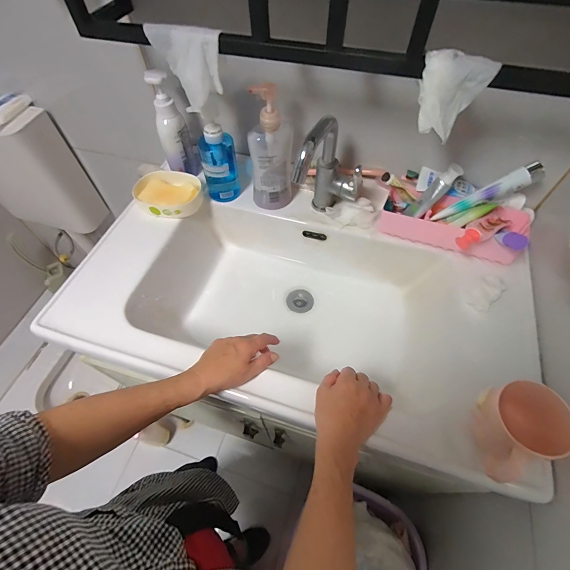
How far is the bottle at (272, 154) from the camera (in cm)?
61.7
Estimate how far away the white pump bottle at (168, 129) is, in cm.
66.1
